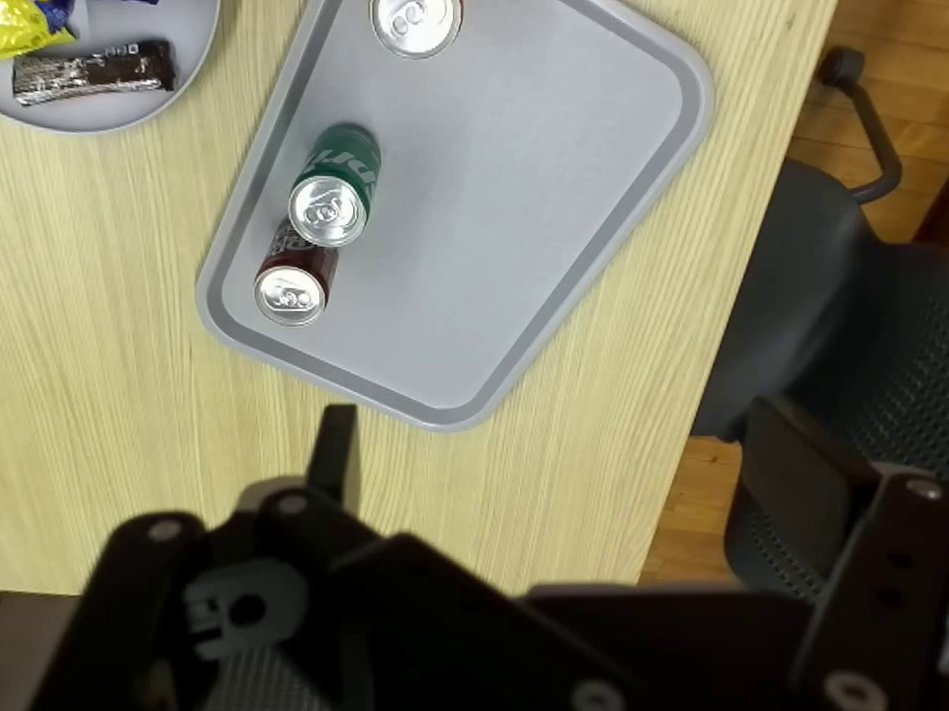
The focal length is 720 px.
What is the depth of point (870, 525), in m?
0.103
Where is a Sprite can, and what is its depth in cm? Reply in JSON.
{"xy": [328, 202], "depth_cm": 49.7}
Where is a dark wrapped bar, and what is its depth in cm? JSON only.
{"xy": [96, 71], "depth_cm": 55.3}
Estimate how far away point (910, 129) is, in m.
1.407
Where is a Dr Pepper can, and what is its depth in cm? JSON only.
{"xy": [292, 288], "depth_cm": 53.2}
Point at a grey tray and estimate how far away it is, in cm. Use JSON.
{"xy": [490, 197], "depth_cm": 59.9}
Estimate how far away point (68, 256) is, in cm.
65.6
